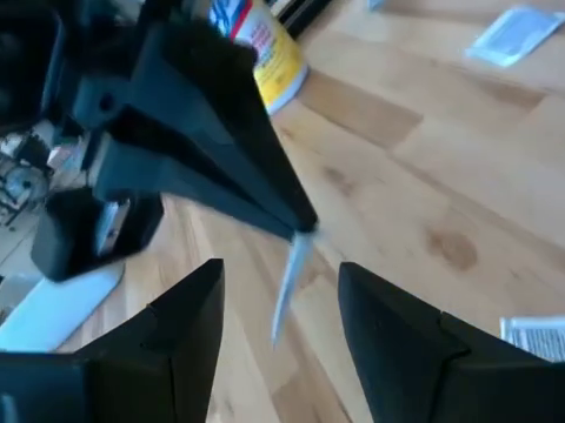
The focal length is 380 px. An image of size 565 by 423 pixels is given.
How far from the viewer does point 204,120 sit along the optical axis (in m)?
0.13

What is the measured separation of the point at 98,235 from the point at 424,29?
0.35 m

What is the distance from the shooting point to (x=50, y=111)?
142 millimetres

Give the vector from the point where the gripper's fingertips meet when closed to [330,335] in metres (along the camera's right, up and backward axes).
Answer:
(0.029, -0.062, -0.145)

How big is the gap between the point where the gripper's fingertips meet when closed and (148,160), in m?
0.07

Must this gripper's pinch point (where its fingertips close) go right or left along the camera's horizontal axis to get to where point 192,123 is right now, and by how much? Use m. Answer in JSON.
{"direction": "left", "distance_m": 0.033}

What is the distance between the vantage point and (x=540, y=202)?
21.9 cm

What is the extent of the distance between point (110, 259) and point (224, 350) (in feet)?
0.50

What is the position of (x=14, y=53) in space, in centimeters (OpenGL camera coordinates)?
(-8.7, 5.1, -11.6)

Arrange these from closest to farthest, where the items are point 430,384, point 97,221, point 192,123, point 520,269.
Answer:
point 430,384, point 192,123, point 97,221, point 520,269

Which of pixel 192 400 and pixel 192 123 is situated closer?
pixel 192 400

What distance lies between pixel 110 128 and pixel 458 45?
305 mm

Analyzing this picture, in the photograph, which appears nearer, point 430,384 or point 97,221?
point 430,384

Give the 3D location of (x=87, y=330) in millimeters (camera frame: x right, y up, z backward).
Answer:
(-254, -156, -475)

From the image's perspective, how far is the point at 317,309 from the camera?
10.76 inches

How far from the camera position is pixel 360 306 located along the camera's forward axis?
9.0cm

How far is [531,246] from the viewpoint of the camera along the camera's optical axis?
21.0 cm

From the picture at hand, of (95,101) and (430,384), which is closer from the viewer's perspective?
(430,384)

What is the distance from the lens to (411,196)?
276mm

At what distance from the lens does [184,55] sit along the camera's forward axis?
0.13 metres

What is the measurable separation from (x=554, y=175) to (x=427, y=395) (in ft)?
0.68

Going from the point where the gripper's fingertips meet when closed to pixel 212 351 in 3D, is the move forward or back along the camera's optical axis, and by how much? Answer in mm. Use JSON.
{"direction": "back", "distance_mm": 25}

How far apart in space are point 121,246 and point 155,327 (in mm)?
151

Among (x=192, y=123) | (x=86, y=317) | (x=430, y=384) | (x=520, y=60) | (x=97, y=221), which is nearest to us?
(x=430, y=384)

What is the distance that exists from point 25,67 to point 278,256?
238 millimetres

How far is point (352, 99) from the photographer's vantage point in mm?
385

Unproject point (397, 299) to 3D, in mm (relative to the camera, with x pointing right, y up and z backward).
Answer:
(24, -18, -81)
